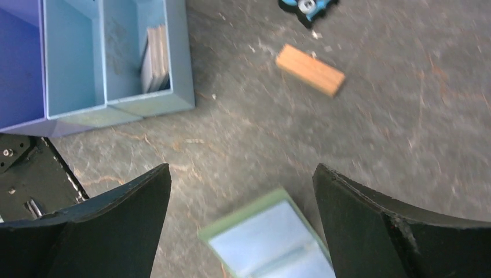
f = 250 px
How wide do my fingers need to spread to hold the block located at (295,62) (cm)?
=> I'd put it at 2.8 centimetres.
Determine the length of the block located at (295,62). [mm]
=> Best guess, 75 millimetres.
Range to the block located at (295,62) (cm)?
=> Depth: 28.0 centimetres.
